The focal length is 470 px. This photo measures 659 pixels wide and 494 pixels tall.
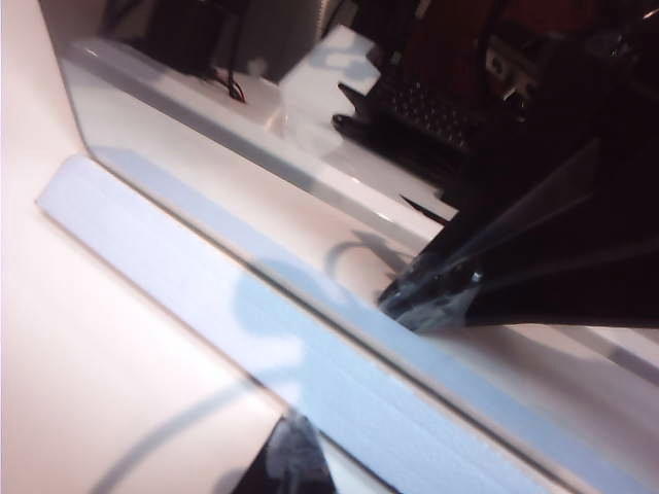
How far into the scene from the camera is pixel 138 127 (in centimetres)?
13.7

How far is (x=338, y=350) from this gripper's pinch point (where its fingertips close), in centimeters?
1.9

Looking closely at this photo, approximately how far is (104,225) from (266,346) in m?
0.054

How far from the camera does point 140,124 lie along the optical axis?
0.138m

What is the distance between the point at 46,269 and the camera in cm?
12.1

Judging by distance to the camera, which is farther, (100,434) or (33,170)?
(33,170)

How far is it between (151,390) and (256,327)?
0.028 meters

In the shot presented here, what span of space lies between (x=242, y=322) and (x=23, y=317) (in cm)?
5.7

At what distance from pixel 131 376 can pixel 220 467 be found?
0.030 meters

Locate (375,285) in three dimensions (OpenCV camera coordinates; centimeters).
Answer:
(1.0, 1.0, 11.5)

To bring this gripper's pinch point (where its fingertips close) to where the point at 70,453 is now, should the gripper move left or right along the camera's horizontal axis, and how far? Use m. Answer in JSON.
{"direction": "left", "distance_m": 0.050}

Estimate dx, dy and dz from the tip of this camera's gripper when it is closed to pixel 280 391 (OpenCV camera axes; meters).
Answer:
(-0.003, -0.005, 0.007)

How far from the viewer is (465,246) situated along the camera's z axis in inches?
3.81

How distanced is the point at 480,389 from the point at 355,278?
1.48 inches

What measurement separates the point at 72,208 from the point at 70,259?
0.014 metres

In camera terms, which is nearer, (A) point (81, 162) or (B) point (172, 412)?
(B) point (172, 412)

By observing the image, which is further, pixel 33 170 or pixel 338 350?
pixel 33 170

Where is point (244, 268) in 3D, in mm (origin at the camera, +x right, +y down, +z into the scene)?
(-22, 6, 116)

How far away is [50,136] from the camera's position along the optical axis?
0.442 ft

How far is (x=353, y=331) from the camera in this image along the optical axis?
0.354 ft

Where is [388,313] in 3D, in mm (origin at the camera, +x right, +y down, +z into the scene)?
(12, 16, 109)

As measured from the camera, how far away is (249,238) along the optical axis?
4.64 inches

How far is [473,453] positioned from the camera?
9.5cm

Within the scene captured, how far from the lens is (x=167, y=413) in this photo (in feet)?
0.347
